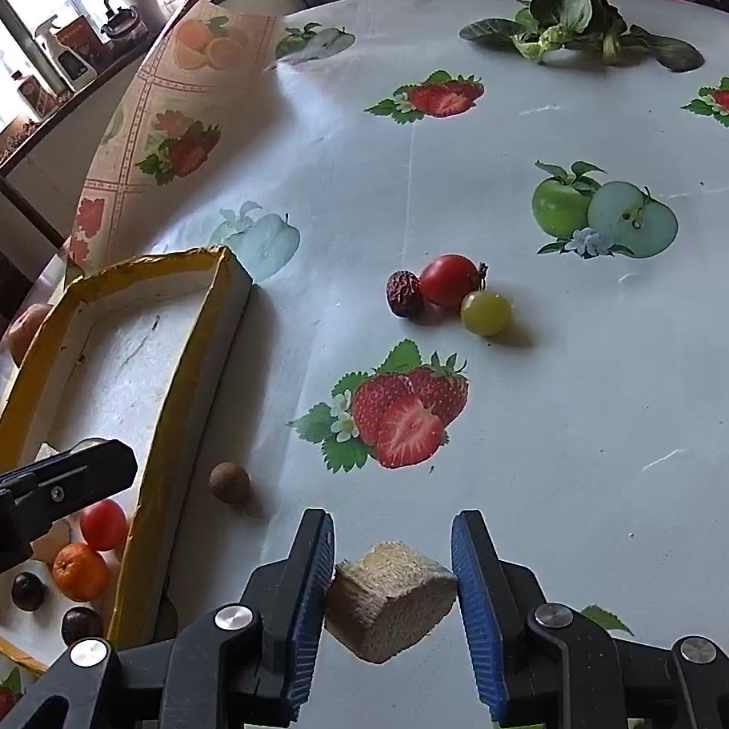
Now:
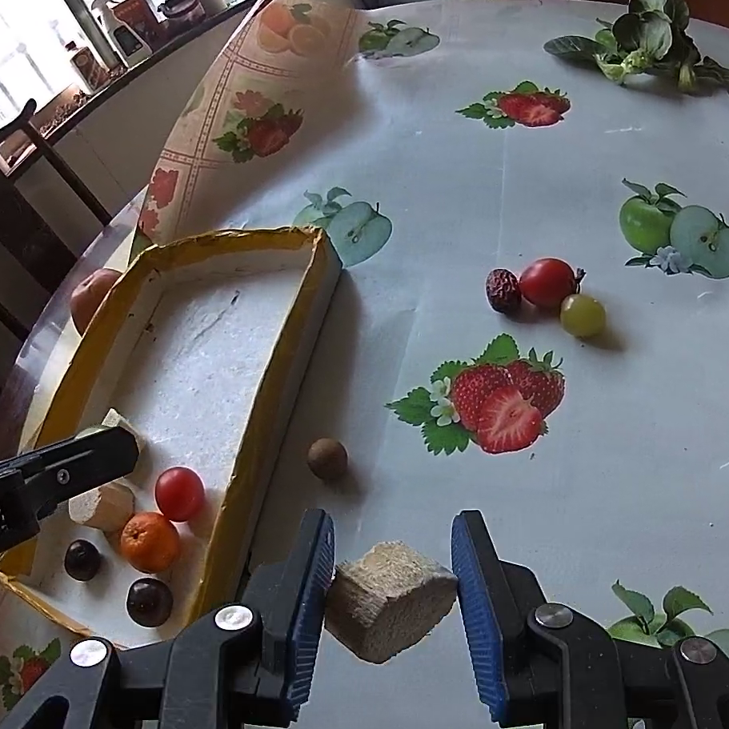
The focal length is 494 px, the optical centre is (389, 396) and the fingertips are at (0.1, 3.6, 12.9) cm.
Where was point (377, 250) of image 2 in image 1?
[285, 263]
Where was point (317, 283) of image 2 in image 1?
[220, 304]
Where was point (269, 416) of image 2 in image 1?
[173, 443]
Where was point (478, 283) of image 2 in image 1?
[380, 288]
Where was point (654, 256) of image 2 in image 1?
[569, 240]
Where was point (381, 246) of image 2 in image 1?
[289, 258]
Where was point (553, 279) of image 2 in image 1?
[454, 277]
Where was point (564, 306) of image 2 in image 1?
[464, 305]
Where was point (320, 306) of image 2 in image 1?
[227, 326]
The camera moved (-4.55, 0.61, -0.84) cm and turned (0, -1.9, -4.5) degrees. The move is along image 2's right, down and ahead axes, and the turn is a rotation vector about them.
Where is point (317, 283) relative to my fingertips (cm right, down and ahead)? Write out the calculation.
In image 1: (220, 304)
Lens distortion: too large to triangulate
Estimated depth ≈ 30.7 cm
Right of the camera ≈ -4.6 cm
Down from the camera ≈ -7.2 cm
From the fingertips = (right, down, depth) − fingertips = (-4.6, -7.2, 30.7) − (0.1, 3.6, 12.9) = (-4.7, -10.8, 17.8) cm
If I closed now, would that point be between the fingertips? no
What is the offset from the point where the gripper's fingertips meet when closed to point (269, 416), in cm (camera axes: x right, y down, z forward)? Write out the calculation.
In image 1: (173, 443)
Lens distortion: too large to triangulate
Estimated depth ≈ 26.2 cm
Right of the camera = (x − centre x) × depth ÷ focal length = (269 − 389) × 26.2 ÷ 494 = -6.4 cm
Down from the camera = (y − centre y) × depth ÷ focal length = (416 − 396) × 26.2 ÷ 494 = 1.1 cm
From the fingertips = (right, down, depth) − fingertips = (-6.4, 1.1, 26.2) − (0.1, 3.6, 12.9) = (-6.5, -2.5, 13.3) cm
If I closed now, would that point be between the fingertips? no
